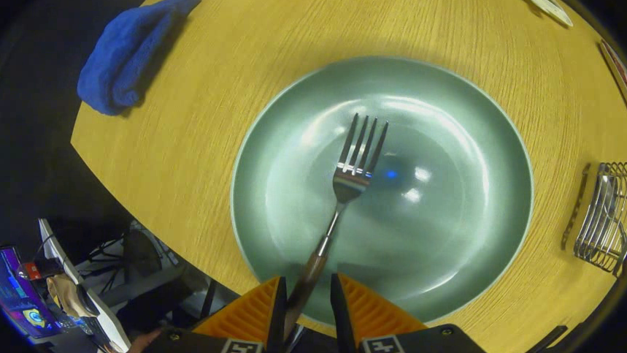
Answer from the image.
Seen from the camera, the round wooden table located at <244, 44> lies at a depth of nineteen centimetres.
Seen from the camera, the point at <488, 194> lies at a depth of fourteen centimetres.
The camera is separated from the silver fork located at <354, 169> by sixteen centimetres.
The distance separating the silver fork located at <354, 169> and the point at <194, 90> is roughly eighteen centimetres.
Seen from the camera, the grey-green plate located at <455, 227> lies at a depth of fourteen centimetres.
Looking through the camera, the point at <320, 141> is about sixteen centimetres away.
